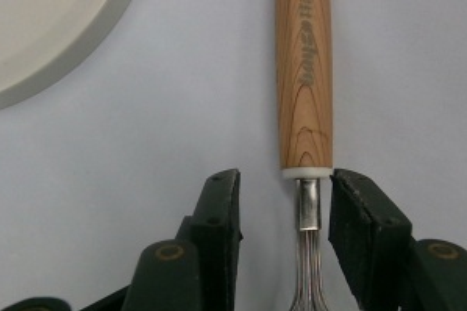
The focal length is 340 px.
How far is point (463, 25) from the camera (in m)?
0.144
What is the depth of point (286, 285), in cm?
15.0
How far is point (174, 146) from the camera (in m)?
0.149
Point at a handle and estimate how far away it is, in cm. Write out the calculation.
Pixel: (314, 89)
Opposite edges: (278, 89), (330, 89)
Span in the image = 330 - 278 = 52 px
Real span ~ 2.0 cm
Depth = focal length * real span / span in the image = 340 * 2.0 / 52 = 13.1 cm
